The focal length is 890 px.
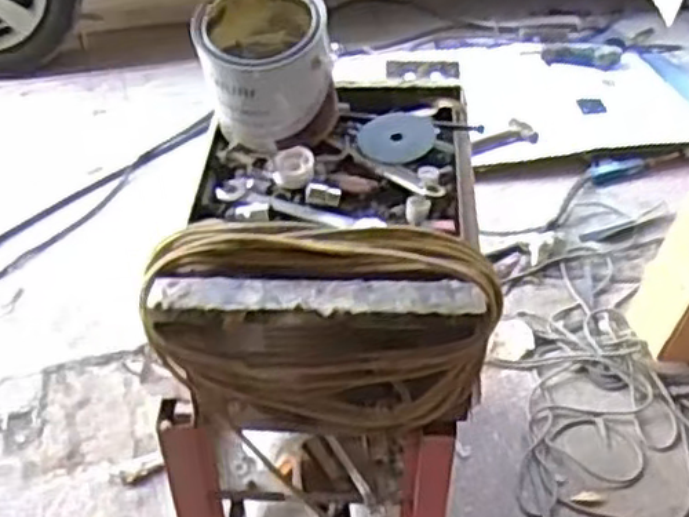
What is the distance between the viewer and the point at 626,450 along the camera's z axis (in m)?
1.788

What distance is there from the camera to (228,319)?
2.952ft

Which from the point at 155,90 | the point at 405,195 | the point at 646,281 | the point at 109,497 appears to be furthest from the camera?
the point at 155,90

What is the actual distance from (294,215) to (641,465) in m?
1.097

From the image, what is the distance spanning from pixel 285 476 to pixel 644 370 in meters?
1.002

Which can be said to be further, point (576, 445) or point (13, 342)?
point (13, 342)

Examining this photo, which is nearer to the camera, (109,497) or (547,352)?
(109,497)

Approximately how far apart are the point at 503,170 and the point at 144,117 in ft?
3.498

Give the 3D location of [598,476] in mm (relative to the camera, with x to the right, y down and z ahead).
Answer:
(503, 430, 1749)

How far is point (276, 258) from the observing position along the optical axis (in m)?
0.929

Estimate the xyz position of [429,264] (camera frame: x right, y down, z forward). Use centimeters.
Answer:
(8.6, 0.5, 90.1)

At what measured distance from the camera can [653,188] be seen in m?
2.449

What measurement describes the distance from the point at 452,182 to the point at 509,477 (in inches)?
35.84

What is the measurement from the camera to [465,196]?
1046 millimetres

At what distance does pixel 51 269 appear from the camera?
2182 millimetres

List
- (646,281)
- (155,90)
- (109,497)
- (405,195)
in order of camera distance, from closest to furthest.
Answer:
(405,195)
(109,497)
(646,281)
(155,90)

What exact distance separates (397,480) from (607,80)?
188.6 cm

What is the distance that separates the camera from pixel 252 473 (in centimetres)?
129.7

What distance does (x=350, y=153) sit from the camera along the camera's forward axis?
1085 mm

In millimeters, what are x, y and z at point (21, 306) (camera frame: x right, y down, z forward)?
(-734, 108, 2102)

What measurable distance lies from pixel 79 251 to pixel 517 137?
48.55 inches

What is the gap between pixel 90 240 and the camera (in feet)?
7.403

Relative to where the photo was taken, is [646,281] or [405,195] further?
[646,281]
